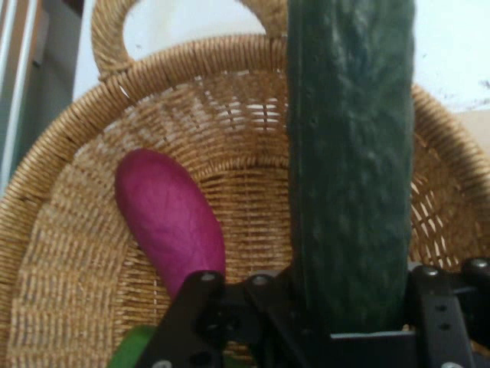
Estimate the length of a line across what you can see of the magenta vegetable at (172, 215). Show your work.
Physical span ~ 4.3 cm
Edge pixels: (135, 237), (204, 197)
Apparent span = sqrt((204 - 135)**2 + (237 - 197)**2) = 80 px
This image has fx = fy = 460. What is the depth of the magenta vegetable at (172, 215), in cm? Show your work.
Distance from the camera = focal length * physical span / apparent span = 460 * 4.3 / 80 = 24.7 cm
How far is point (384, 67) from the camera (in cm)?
10.9
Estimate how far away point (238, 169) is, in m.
0.286
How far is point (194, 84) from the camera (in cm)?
26.1
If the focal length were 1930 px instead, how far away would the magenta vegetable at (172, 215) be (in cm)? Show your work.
Distance from the camera = focal length * physical span / apparent span = 1930 * 4.3 / 80 = 103.7 cm
